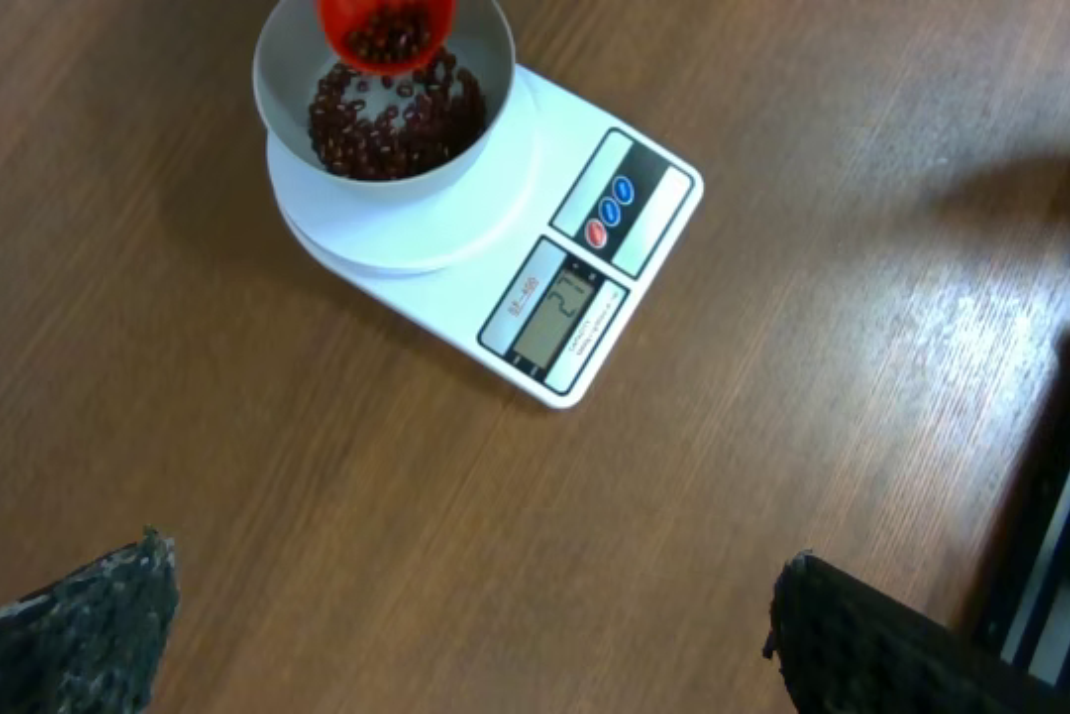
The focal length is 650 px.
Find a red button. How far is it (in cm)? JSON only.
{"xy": [595, 231], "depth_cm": 34.3}
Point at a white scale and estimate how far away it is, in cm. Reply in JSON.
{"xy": [516, 258], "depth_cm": 33.8}
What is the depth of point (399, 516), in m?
0.338
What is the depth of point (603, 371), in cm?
34.8
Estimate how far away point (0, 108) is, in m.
0.395
